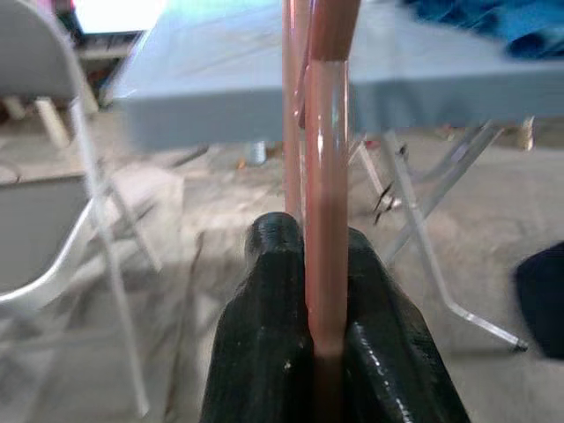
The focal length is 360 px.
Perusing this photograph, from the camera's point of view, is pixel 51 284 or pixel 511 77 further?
pixel 51 284

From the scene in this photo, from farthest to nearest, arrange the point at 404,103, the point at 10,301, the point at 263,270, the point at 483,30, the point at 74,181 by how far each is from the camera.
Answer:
the point at 74,181 > the point at 10,301 > the point at 483,30 > the point at 404,103 > the point at 263,270

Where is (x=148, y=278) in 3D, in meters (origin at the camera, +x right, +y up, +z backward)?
(-0.404, -0.195, -1.041)

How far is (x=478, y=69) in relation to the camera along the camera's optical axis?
0.275 meters

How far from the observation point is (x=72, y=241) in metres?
0.631

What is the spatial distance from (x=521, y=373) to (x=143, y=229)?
1156 millimetres

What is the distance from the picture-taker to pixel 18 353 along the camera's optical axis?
2.860 ft

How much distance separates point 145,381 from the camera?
2.734ft

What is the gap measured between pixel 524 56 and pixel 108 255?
0.737m

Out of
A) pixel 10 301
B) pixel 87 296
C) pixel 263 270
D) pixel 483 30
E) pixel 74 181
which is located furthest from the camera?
pixel 87 296

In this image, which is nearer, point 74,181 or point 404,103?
point 404,103

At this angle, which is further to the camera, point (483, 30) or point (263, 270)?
point (483, 30)

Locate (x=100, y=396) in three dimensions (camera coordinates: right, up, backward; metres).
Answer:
(-0.427, -0.420, -0.813)

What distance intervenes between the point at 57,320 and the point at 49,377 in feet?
0.498

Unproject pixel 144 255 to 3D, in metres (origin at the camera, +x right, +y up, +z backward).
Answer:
(-0.445, -0.134, -1.112)

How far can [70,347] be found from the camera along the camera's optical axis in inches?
34.84

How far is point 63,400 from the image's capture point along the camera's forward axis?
2.644ft

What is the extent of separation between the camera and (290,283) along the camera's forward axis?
63 millimetres

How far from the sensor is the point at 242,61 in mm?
284

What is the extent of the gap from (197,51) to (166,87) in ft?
0.239

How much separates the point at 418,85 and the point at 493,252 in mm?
1139

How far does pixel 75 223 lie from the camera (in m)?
0.668

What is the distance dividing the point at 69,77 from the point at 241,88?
0.580 metres
